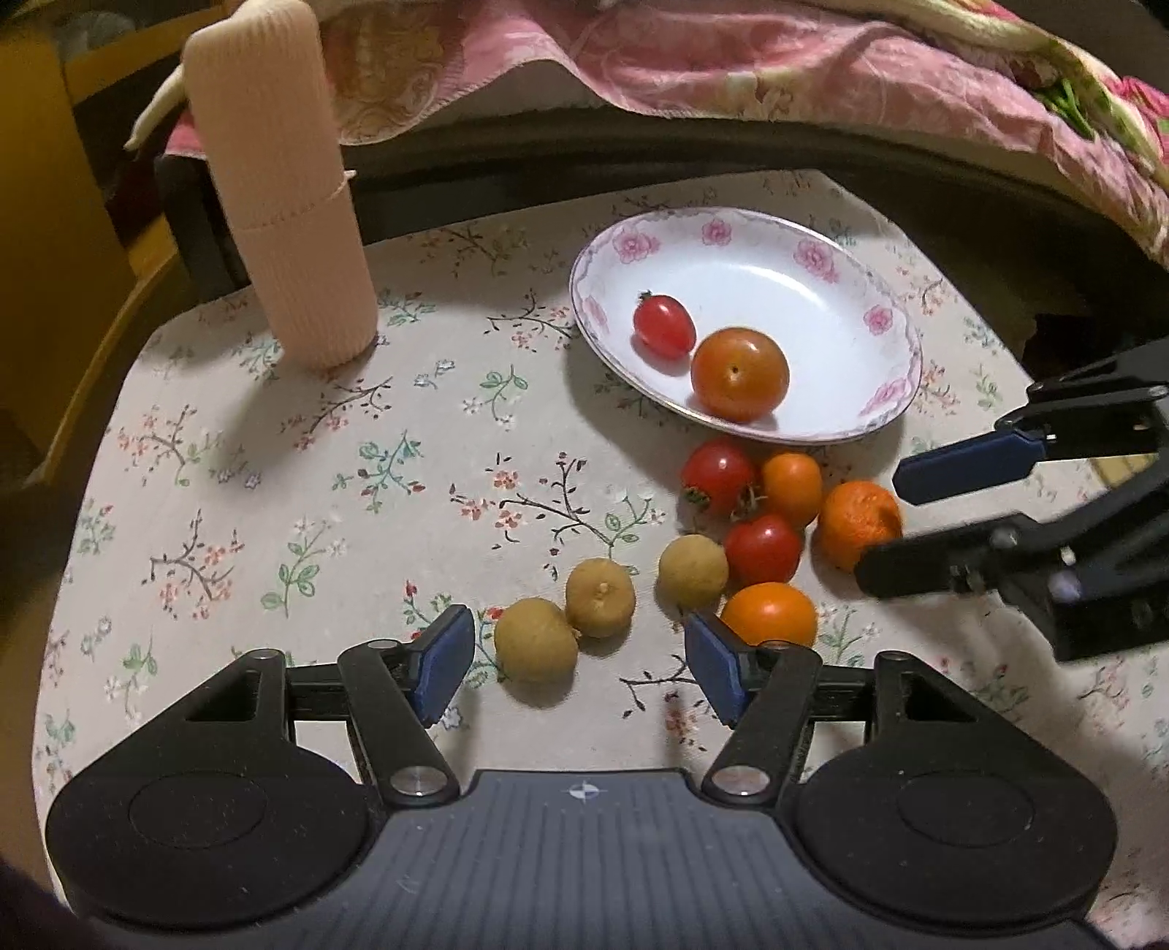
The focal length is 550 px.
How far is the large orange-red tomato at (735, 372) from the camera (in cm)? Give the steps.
Physical size: about 4.2 cm
Edges: (692, 357), (786, 391)
Apparent size = sqrt((786 - 692)^2 + (391 - 357)^2) = 100 px
Distance from the camera = focal length * physical size / apparent size = 550 * 4.2 / 100 = 23.1 cm
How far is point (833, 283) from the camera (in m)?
0.283
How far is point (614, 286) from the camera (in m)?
0.277
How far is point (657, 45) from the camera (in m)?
0.241
